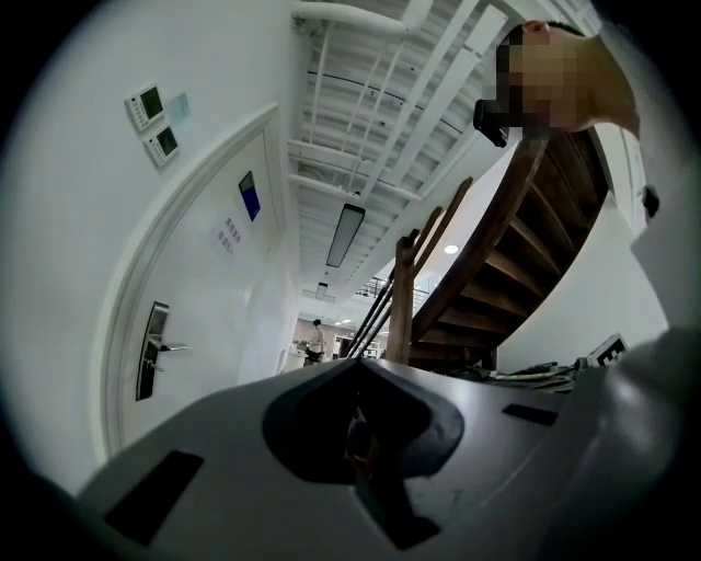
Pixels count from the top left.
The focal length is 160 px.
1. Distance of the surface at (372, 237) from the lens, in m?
2.159 metres.
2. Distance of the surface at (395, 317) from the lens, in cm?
138.3 centimetres.
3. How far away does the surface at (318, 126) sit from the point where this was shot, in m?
0.960 metres.
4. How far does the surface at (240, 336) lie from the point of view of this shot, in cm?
104.1 centimetres.
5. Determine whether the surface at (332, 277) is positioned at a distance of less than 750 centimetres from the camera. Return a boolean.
True
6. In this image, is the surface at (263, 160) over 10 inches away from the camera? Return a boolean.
True
